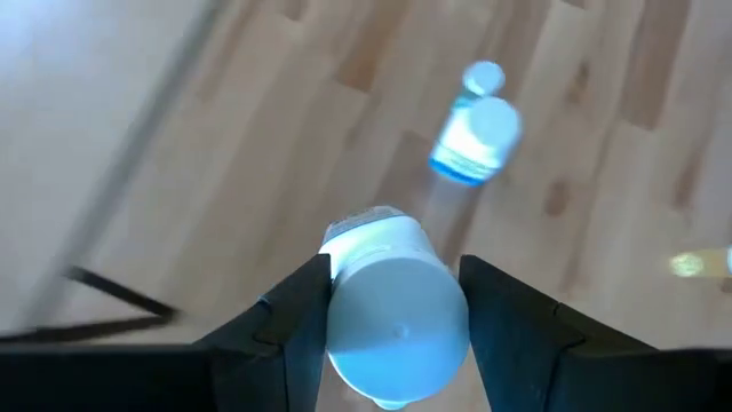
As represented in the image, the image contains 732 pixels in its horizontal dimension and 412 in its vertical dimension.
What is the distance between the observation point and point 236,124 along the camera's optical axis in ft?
1.111

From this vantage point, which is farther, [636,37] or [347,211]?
[636,37]

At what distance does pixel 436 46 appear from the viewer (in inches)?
14.16

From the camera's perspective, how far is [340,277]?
3.88 inches

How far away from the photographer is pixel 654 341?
311mm

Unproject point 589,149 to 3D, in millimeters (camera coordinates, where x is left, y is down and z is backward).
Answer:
(-206, -56, -343)

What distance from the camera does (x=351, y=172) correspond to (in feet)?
1.091

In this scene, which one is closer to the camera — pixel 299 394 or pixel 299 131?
pixel 299 394

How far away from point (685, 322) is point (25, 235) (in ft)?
1.871

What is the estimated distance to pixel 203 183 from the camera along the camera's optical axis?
327 mm

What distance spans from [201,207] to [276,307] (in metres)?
0.283

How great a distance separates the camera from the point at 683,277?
322mm

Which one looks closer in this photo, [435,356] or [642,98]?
[435,356]

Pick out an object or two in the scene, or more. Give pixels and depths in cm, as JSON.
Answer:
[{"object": "large white bottle", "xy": [395, 309], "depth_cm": 9.5}]

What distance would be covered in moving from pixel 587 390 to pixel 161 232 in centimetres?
33.7

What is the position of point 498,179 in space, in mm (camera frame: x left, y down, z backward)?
(-117, -27, -335)

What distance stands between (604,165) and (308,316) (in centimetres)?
35.8

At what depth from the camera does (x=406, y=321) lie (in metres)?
0.095
